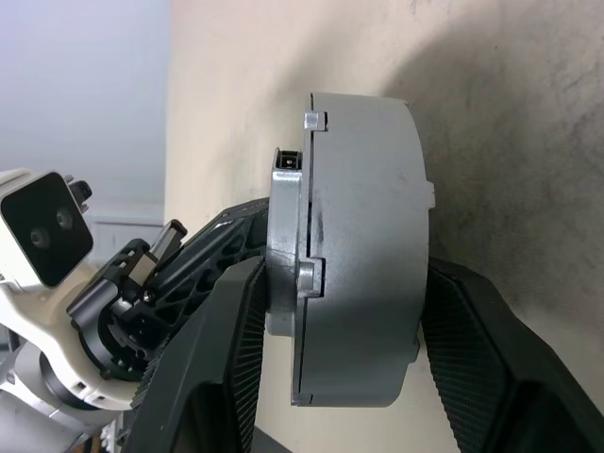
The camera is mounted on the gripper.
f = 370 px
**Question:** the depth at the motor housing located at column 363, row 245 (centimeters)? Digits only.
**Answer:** 7.7

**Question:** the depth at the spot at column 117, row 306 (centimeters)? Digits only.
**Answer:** 15.0

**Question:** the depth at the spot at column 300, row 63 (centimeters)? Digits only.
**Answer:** 19.8

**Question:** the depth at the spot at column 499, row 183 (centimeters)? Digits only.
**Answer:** 9.3

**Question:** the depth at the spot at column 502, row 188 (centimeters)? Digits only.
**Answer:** 9.3

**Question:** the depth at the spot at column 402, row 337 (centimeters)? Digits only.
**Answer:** 8.1

